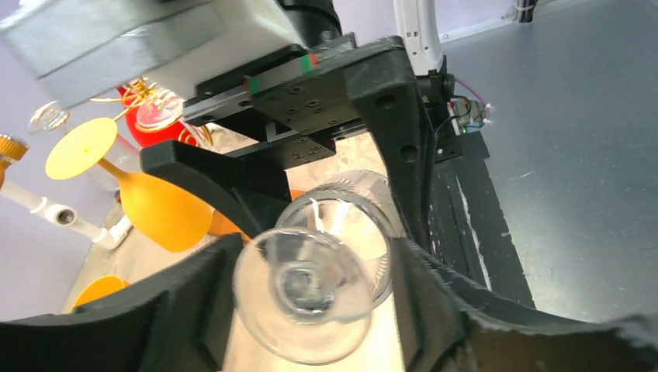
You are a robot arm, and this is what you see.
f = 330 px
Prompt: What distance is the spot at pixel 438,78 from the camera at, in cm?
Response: 50.3 centimetres

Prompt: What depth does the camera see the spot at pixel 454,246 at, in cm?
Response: 49.9 centimetres

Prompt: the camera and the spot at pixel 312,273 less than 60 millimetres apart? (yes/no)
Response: No

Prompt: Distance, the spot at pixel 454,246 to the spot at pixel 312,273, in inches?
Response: 16.8 inches

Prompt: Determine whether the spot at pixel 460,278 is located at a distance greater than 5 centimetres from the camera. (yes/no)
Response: Yes

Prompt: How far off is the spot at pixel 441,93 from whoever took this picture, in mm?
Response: 521 millimetres

